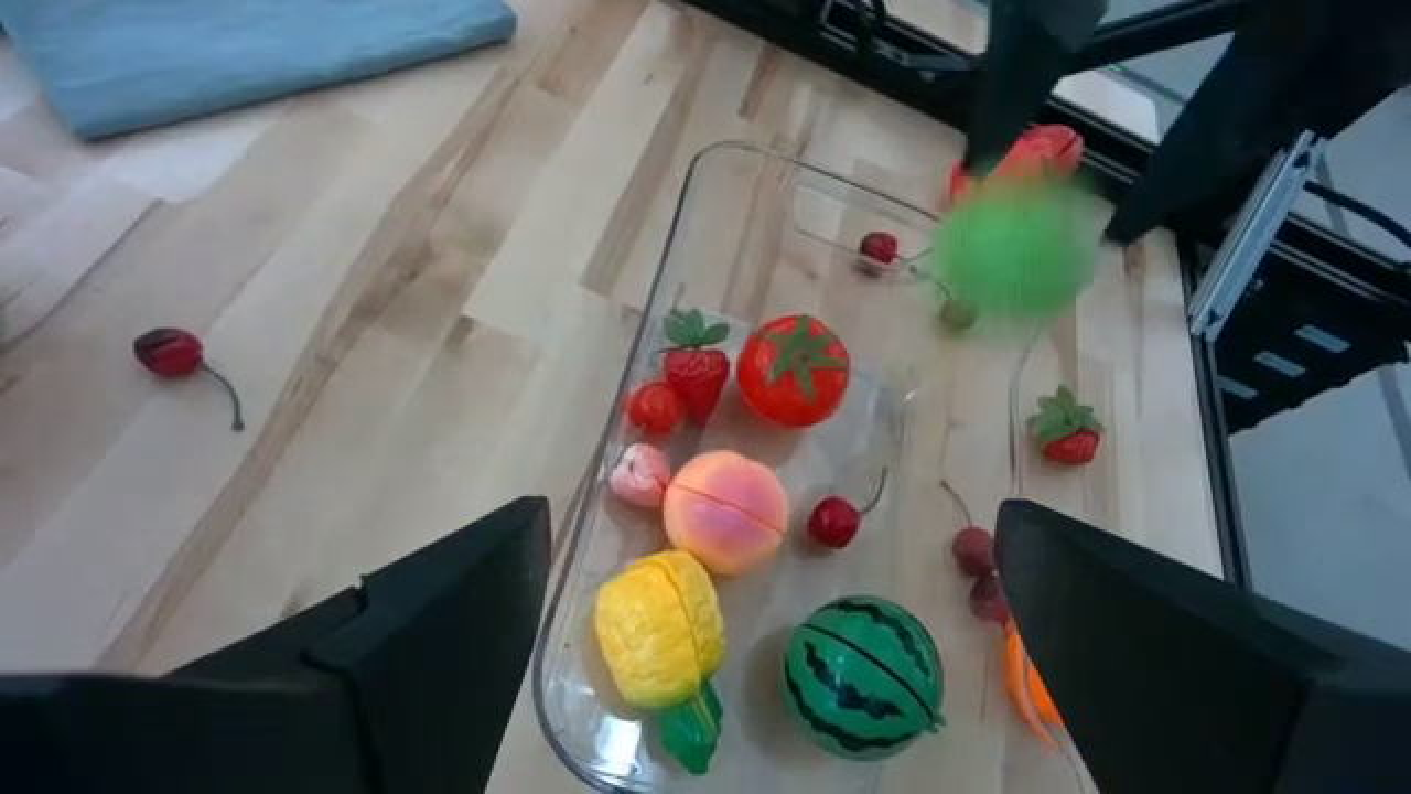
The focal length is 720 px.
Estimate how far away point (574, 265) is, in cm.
38.2
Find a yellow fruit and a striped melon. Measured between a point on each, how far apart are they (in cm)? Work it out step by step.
Yellow fruit: at (660, 625), depth ≈ 25.9 cm
Striped melon: at (867, 673), depth ≈ 26.2 cm
Gap across the image ≈ 7.9 cm
Depth gap = 26.2 − 25.9 = 0.3 cm
Distance = √(gap across the image² + depth gap²) = √(7.9² + 0.3²) = 7.9 cm
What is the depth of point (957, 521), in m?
0.38
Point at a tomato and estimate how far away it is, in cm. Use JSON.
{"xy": [794, 367], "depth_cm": 33.1}
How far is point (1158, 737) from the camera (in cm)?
7.4
